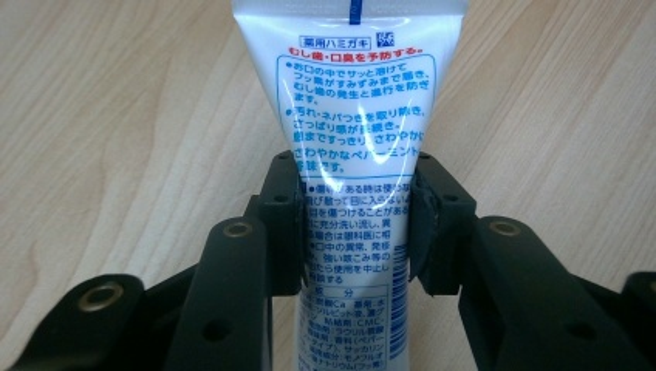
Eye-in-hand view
Is the surface at <184, 249> out past 90 millimetres from the camera? (yes/no)
yes
Could you estimate how far the white tube near <351, 101> is from the camera in millimetres? Just the number. (Use "unknown" if it's out of view.)
86
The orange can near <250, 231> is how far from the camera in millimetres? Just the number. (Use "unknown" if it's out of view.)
unknown
Tell me which of the surface at <333, 113> and the surface at <90, 297> is more distant from the lens.
surface at <333, 113>
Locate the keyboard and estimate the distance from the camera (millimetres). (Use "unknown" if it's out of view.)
unknown
